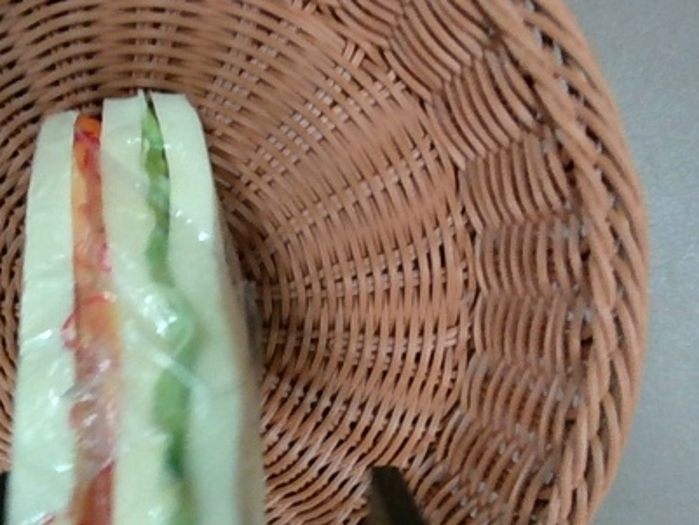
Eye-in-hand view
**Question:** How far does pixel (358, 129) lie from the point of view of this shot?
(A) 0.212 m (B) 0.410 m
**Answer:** (A)

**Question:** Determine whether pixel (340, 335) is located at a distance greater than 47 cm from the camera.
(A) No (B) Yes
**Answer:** (A)

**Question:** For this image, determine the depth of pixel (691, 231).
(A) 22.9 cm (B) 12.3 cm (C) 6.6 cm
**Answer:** (A)

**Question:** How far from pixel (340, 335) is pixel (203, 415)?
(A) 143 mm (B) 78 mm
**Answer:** (B)

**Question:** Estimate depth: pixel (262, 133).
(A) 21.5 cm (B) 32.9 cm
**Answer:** (A)

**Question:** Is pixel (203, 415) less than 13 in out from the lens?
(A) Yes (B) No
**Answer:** (A)

